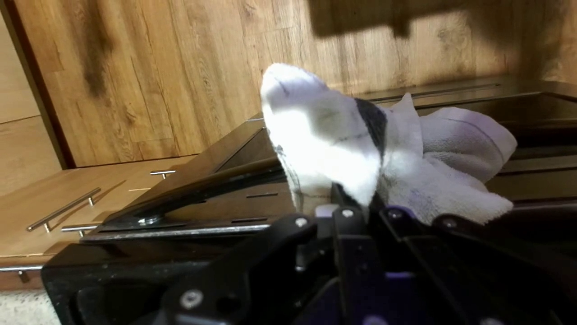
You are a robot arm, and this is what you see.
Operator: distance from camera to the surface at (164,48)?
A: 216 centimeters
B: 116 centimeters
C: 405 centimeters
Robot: B: 116 centimeters
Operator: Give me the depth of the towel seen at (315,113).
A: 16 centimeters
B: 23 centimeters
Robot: A: 16 centimeters
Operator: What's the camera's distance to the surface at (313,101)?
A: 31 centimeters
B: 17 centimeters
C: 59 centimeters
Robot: B: 17 centimeters
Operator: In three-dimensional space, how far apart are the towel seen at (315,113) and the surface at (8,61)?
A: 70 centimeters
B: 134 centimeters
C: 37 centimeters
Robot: B: 134 centimeters
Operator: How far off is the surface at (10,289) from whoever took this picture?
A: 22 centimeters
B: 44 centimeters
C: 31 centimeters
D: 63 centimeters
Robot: B: 44 centimeters
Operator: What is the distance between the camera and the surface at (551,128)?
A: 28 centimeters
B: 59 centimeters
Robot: A: 28 centimeters
